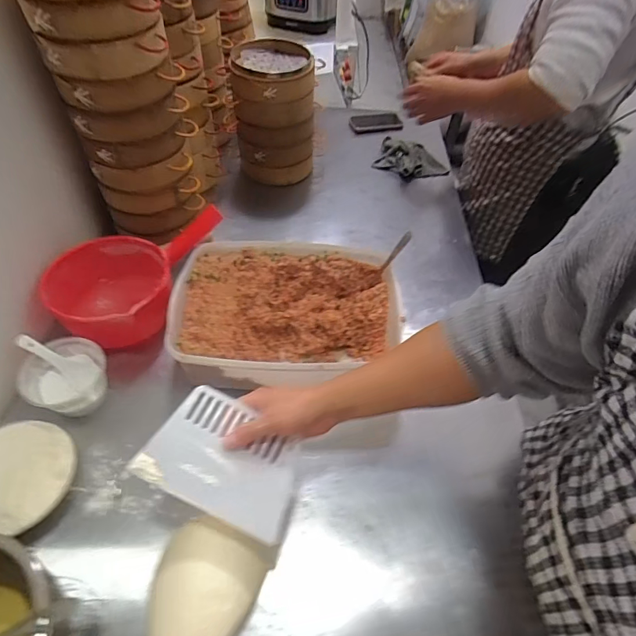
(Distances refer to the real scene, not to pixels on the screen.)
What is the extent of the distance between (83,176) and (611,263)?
2.747 feet

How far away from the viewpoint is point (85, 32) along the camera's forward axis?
57.5cm

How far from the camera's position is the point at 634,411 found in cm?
25.2

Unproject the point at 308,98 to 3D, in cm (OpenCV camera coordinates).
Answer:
(-2.1, -48.9, 95.6)

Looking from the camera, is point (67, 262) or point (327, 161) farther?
point (327, 161)

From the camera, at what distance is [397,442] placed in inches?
26.71

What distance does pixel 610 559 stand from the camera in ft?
1.10

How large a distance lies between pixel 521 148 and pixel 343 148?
45.3 cm

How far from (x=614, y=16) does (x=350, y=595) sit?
90.3 centimetres

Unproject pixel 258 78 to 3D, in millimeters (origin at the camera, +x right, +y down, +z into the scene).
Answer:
(-121, -486, 869)

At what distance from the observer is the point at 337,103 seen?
1.35 m

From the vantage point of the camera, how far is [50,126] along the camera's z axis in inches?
27.09

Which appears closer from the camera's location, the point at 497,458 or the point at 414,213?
the point at 497,458

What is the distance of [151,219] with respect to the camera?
855 millimetres

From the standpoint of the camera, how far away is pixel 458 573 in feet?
1.86

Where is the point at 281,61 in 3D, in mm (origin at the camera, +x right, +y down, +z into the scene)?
(-81, -574, 957)

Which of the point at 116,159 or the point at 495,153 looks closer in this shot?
the point at 116,159

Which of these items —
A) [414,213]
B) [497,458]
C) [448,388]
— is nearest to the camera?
[448,388]

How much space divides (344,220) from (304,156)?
201 mm

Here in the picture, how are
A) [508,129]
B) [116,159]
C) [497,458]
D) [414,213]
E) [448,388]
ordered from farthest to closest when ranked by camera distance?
[414,213] > [508,129] > [116,159] > [497,458] > [448,388]

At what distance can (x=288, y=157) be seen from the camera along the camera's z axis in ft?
3.43

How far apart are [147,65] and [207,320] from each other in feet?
1.29

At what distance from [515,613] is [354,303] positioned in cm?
49.3
